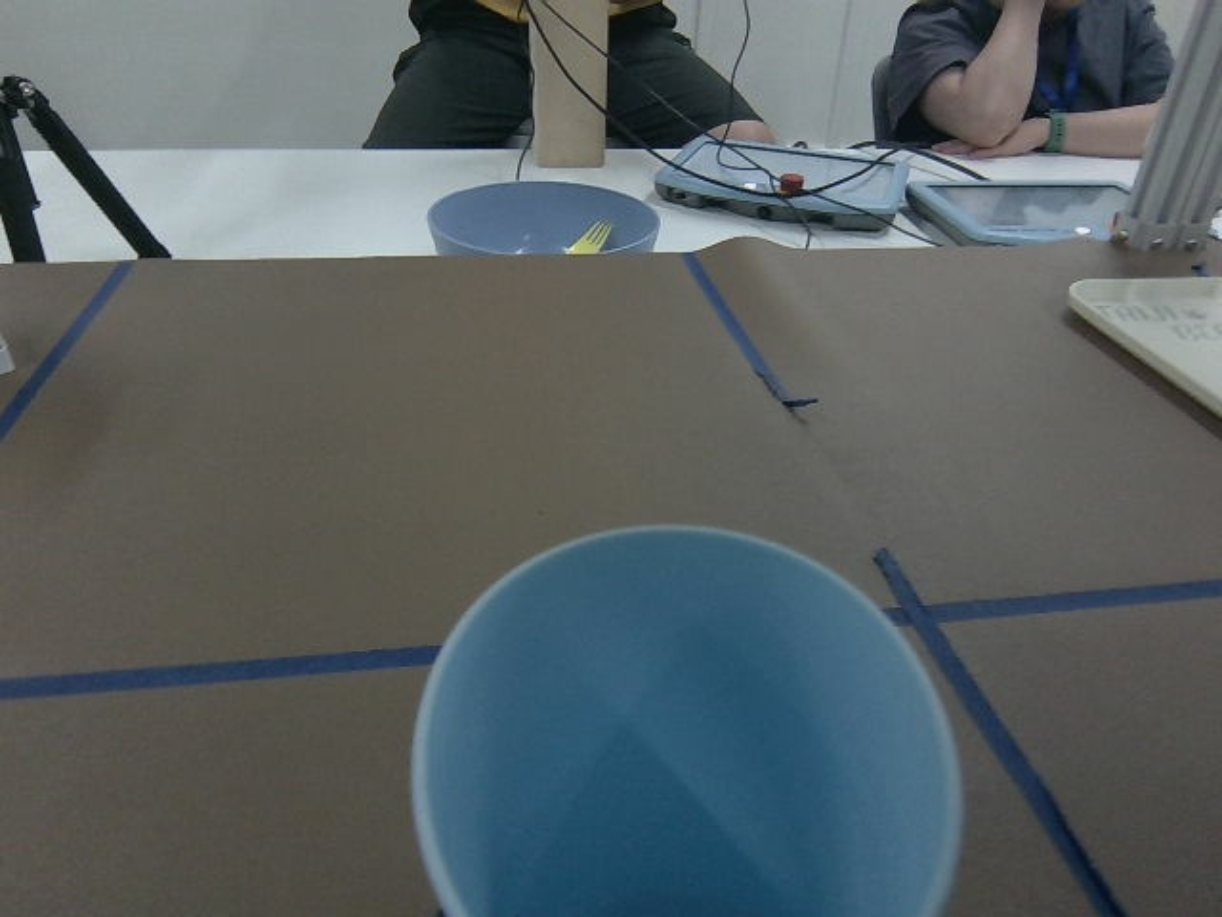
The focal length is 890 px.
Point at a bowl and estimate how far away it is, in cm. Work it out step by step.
Position in the image: (506, 218)
Endpoints: (428, 219), (657, 216)
Span in pixels = √((657 − 428)² + (219 − 216)²) = 229 px
True span ≈ 19.5 cm
Distance = focal length × true span / span in pixels = 890 × 19.5 / 229 = 75.8 cm
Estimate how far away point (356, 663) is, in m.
0.32
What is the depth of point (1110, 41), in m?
1.43
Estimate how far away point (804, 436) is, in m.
0.46
